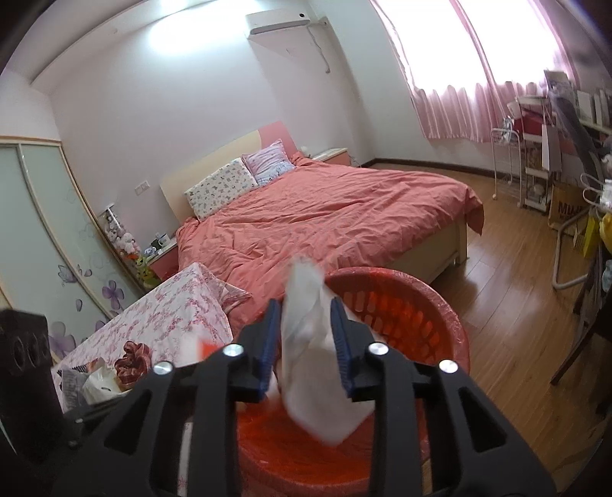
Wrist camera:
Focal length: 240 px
what is distance of the spot at [379, 144] to the camera
Approximately 2.79 m.
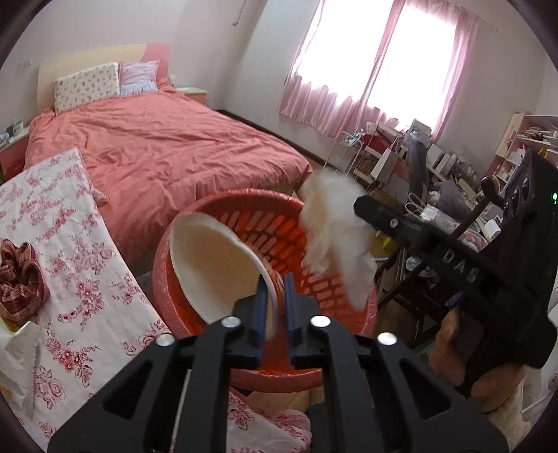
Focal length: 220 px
what is distance of the red slotted waste basket @ [279, 223] to the camera
Approximately 0.37 m.
